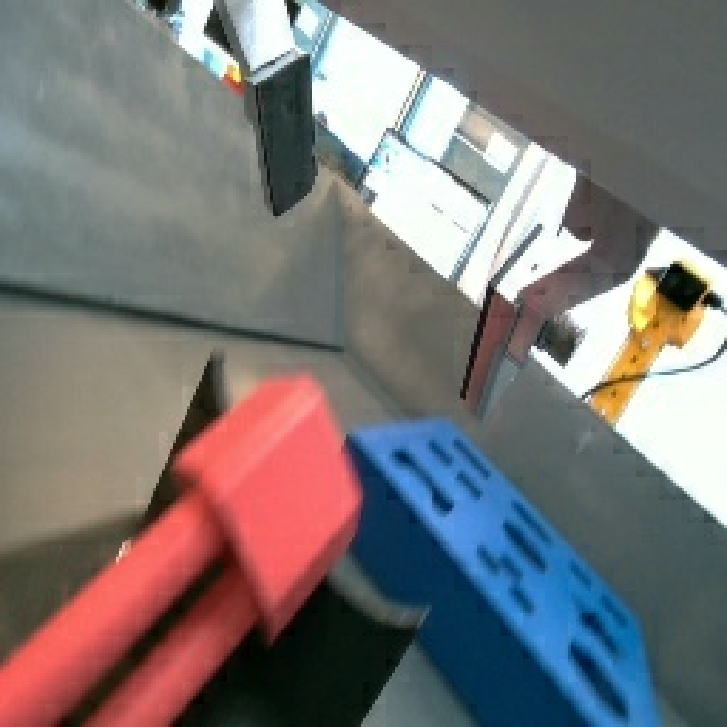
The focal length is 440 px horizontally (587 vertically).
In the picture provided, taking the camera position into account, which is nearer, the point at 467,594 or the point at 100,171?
the point at 467,594

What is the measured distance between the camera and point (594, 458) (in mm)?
513

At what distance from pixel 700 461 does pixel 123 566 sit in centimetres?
308.7

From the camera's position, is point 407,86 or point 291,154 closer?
point 291,154

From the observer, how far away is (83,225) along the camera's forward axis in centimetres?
30.8

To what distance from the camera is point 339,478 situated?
14.8 cm

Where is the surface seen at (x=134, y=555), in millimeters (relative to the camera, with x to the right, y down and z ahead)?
(-60, 39, 120)

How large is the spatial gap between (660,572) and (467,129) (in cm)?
353.7

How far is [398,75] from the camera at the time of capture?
3.921 meters

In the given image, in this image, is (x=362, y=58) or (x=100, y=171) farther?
(x=362, y=58)

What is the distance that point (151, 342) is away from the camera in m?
0.331

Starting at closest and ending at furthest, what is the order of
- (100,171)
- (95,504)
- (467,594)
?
(95,504) → (467,594) → (100,171)

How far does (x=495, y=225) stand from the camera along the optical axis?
310.8cm

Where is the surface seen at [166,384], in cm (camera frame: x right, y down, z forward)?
(-13.0, 1.1, 30.3)

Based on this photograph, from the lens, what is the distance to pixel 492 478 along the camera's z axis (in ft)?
1.466

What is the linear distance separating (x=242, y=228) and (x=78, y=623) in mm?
390

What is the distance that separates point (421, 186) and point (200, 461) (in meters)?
2.648

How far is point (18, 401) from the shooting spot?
0.216 m

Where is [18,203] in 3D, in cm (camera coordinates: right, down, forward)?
(-21.0, -7.5, 27.3)

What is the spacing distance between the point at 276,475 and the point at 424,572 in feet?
0.564

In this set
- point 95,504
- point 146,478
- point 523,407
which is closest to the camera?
point 95,504

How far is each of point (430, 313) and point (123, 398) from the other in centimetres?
42.2

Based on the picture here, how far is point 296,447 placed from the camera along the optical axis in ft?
0.457
